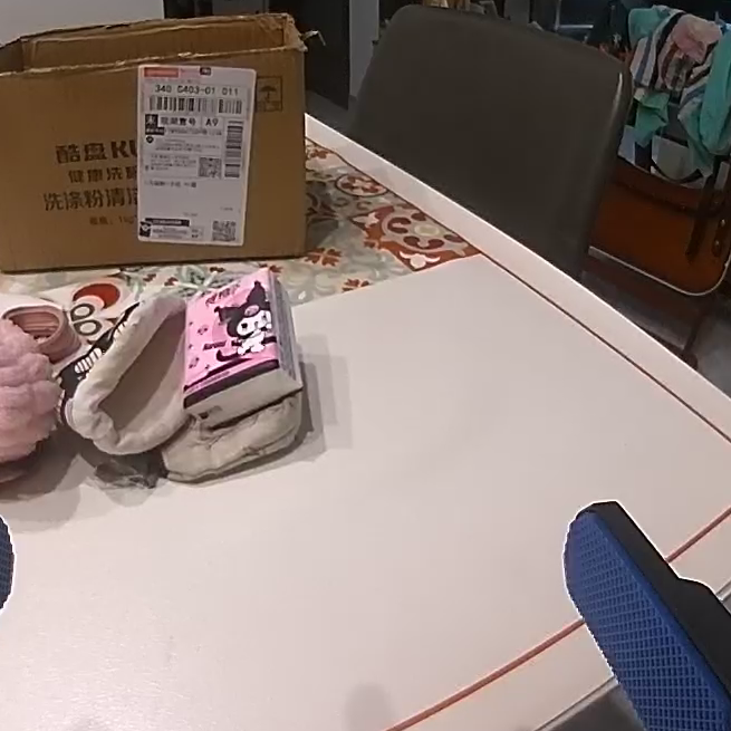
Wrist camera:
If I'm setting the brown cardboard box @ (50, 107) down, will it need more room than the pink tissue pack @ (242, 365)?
yes
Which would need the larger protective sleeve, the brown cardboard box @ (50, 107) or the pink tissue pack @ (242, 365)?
the brown cardboard box
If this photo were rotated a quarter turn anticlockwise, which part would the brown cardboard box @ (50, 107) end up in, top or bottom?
bottom
